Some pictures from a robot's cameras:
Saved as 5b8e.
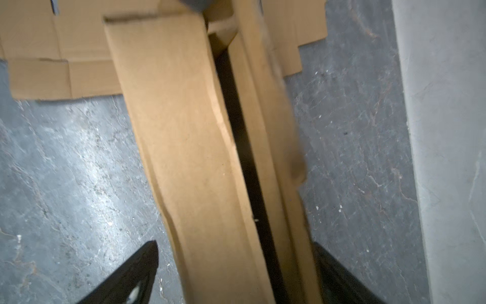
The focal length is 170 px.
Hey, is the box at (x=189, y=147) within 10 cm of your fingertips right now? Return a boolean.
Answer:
True
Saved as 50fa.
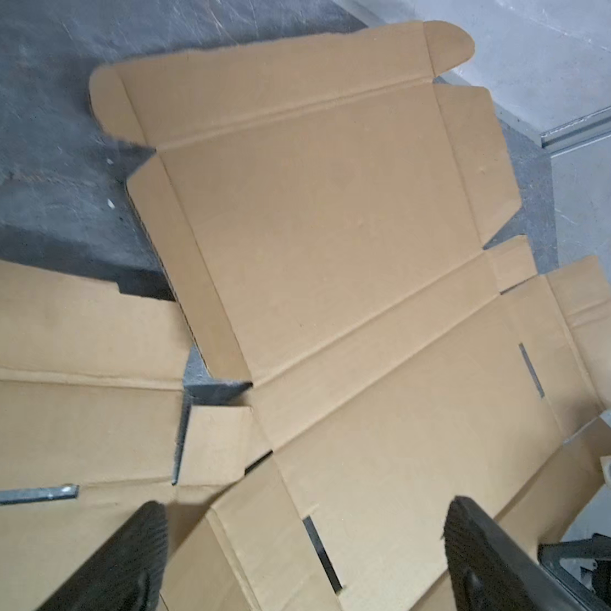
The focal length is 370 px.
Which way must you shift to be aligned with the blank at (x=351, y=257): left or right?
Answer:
Right
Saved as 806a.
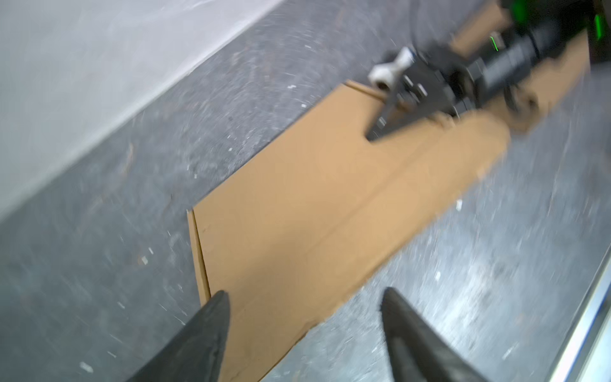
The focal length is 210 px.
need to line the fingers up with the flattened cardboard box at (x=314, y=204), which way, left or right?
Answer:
Right
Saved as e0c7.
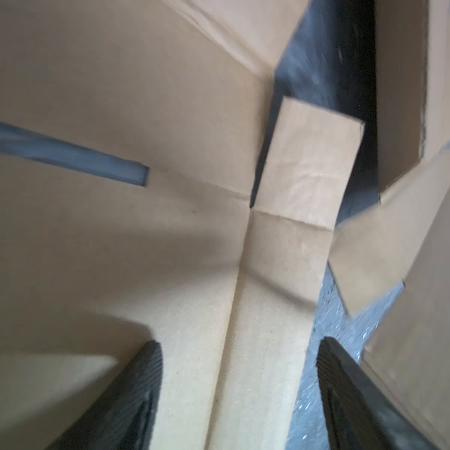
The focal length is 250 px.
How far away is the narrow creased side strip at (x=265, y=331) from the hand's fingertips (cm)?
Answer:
3.2 cm
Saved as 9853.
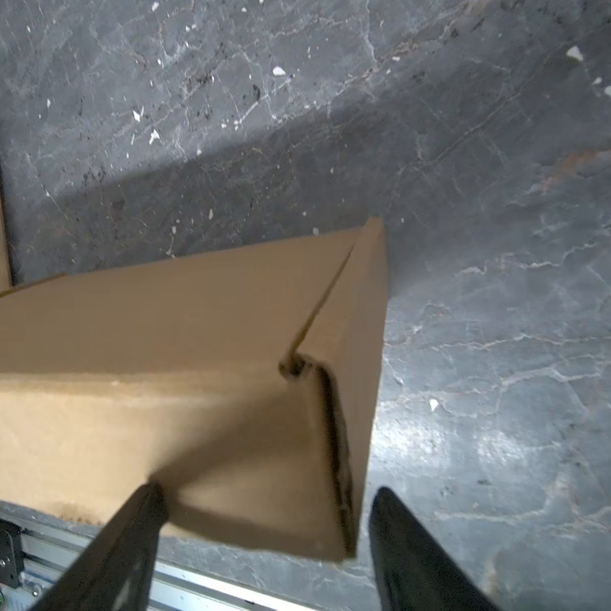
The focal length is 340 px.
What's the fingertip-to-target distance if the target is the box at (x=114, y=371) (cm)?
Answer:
5.1 cm
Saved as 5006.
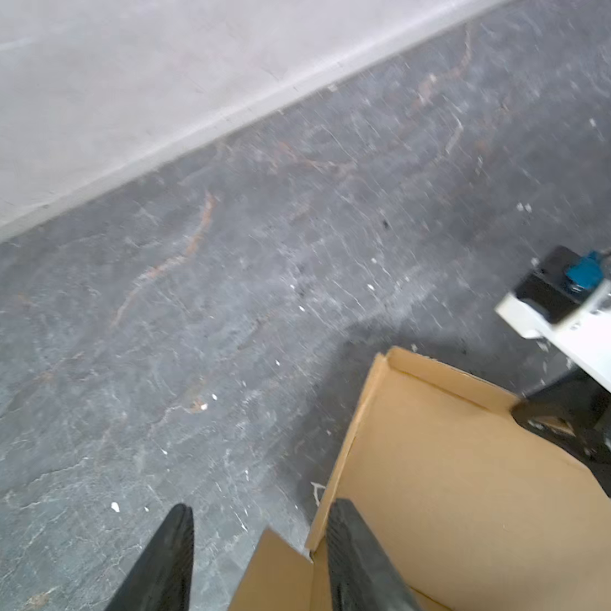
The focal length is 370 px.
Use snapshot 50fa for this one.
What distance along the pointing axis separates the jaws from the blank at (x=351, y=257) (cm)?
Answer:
22.1 cm
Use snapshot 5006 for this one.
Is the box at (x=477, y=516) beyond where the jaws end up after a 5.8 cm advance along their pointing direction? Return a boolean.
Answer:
True
